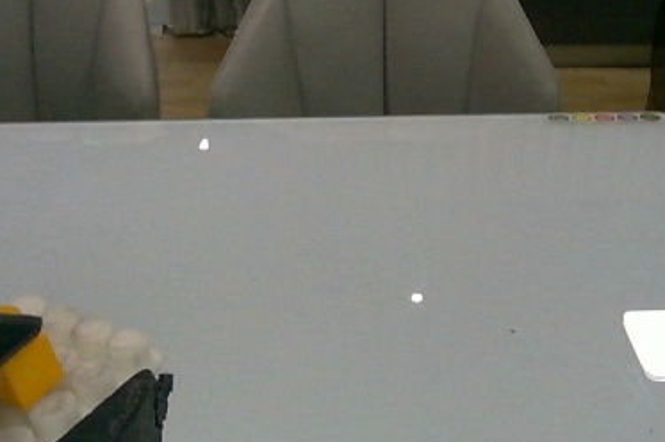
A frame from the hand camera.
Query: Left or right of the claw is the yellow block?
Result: left
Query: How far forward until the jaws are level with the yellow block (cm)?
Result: 23.9
